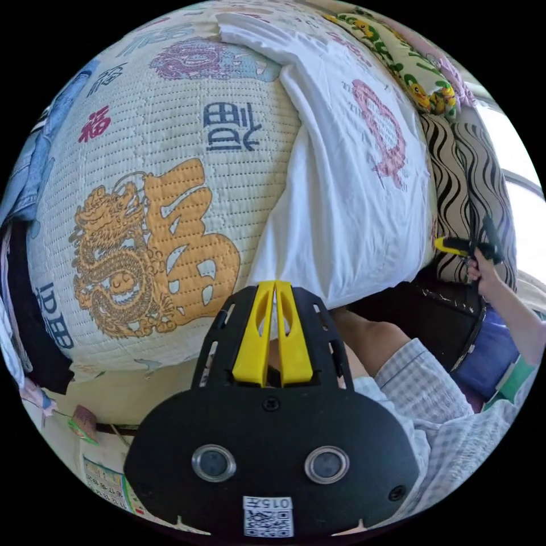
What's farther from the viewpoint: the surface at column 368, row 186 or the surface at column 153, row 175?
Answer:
The surface at column 368, row 186.
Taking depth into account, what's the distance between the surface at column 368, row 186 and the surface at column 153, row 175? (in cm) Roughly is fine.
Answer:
33 cm.
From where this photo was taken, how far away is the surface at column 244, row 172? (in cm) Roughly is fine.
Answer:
16 cm.
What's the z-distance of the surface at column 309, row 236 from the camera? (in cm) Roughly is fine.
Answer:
21 cm.
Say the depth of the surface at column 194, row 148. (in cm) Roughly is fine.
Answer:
13 cm.
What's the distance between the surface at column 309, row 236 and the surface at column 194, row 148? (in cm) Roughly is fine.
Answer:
18 cm.
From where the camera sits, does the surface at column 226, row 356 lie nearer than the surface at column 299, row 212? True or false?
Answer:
True.
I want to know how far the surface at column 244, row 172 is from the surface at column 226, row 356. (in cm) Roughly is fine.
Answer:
18 cm.
